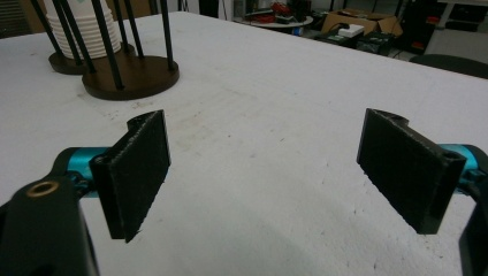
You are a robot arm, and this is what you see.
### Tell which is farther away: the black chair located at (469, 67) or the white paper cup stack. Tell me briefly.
Probably the black chair.

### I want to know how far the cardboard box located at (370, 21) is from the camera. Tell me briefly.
About 171.6 cm from the camera.

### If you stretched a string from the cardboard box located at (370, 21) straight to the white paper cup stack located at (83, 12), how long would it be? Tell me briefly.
Straight line: 189.1 cm.

